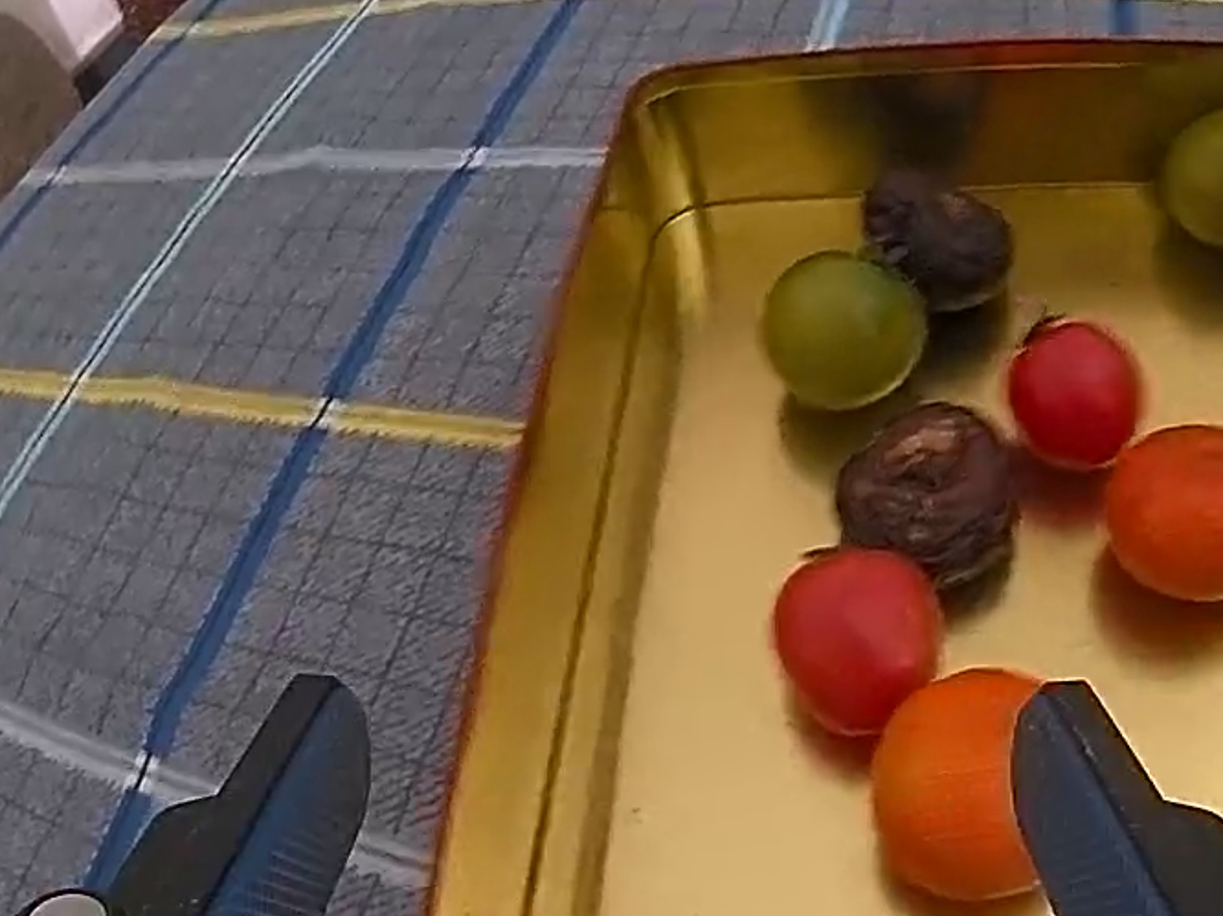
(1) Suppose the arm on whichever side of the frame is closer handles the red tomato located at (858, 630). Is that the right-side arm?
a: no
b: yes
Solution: b
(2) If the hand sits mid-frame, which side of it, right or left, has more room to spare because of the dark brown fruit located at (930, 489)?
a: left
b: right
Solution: a
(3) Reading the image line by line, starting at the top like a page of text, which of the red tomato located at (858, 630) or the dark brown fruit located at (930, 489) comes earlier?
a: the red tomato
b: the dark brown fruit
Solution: b
